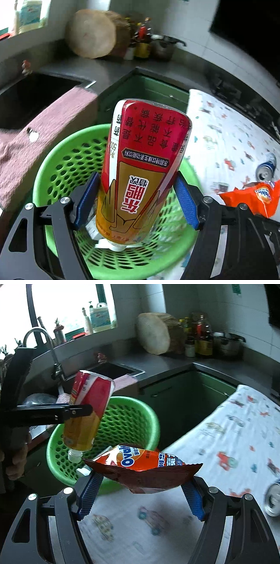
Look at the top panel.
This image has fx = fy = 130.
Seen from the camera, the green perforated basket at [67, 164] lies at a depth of 9 in.
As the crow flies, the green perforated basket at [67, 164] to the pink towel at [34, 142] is 4 in.
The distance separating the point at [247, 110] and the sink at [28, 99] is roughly 49 in.
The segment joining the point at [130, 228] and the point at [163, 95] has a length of 26 in.
